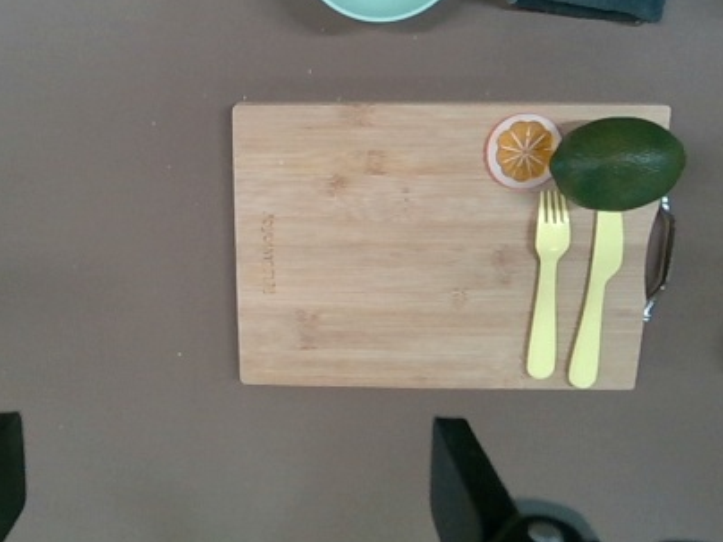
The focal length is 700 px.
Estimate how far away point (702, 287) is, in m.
0.560
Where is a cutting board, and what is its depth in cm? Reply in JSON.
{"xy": [419, 242], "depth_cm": 55.1}
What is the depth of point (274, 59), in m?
0.537
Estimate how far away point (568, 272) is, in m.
0.548
